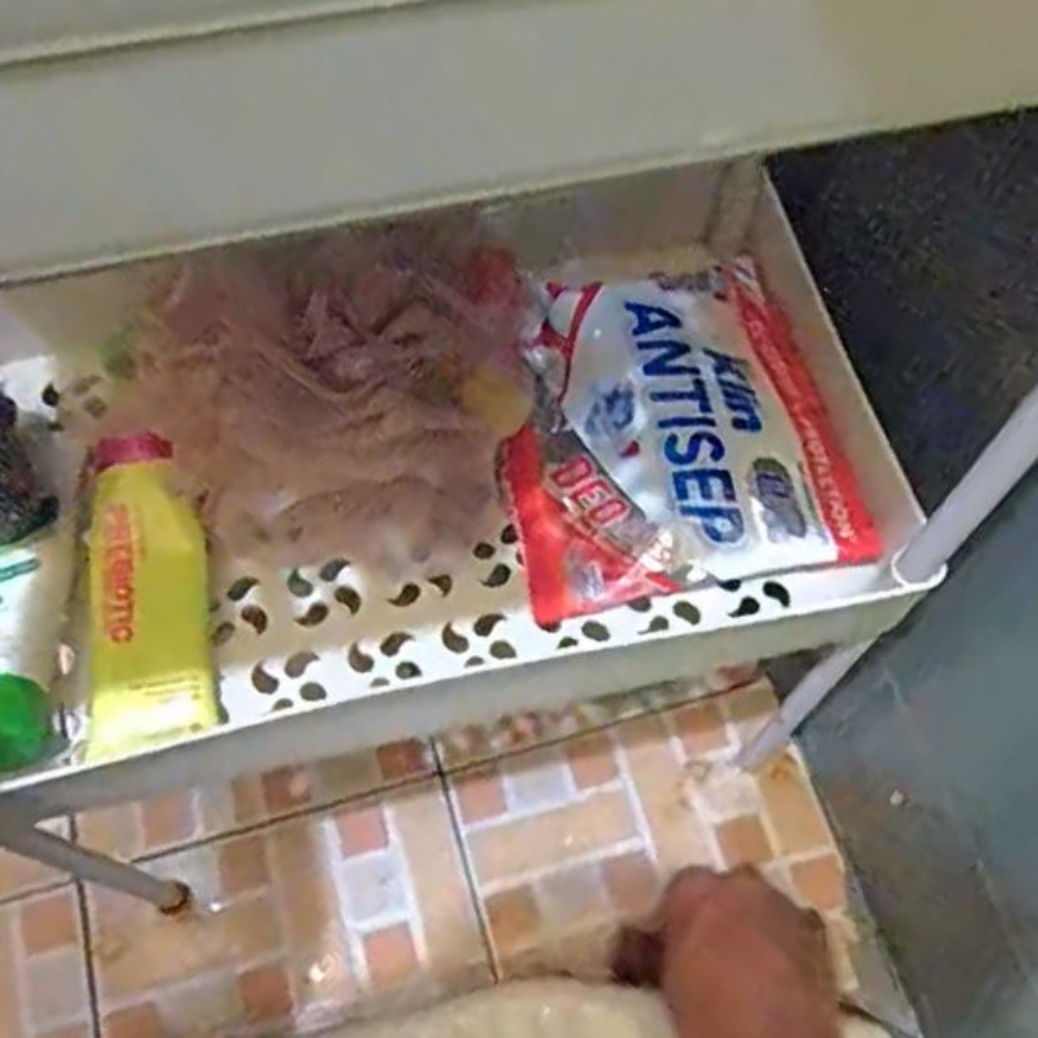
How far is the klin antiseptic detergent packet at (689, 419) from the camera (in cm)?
41.1
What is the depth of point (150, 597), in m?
0.361
